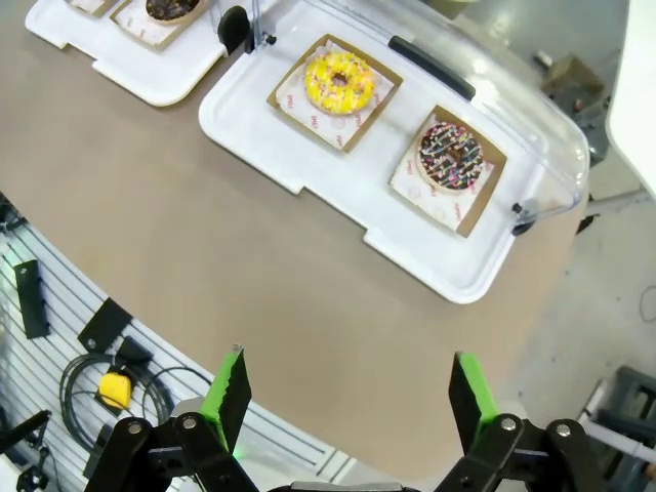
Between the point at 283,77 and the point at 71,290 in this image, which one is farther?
the point at 71,290

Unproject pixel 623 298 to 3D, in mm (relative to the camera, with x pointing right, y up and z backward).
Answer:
(1547, -225, -1505)

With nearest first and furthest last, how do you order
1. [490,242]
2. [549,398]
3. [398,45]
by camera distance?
[398,45], [490,242], [549,398]

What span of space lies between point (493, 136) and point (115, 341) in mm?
711

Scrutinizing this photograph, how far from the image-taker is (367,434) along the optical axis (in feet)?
1.558

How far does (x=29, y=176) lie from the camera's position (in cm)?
43.9

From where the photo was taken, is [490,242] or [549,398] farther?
[549,398]

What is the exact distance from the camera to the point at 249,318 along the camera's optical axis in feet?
1.531

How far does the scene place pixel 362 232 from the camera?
0.487 m

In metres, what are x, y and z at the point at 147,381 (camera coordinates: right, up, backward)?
(-0.315, -0.218, -0.567)

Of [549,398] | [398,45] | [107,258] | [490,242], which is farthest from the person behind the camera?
[549,398]

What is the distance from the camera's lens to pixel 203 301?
46.1 cm

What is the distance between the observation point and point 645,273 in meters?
1.536

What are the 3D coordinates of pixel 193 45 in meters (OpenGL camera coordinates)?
(-0.200, 0.310, -0.462)

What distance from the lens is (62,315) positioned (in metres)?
0.571

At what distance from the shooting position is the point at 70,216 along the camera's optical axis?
1.462 ft

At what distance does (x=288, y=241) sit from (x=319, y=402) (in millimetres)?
218

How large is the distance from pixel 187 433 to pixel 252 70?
0.490m

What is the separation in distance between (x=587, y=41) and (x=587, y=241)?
1211mm

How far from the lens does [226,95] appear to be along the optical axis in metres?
0.456

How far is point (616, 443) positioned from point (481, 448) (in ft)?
5.591

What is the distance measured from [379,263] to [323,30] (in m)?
0.355

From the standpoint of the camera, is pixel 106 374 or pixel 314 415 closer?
pixel 314 415
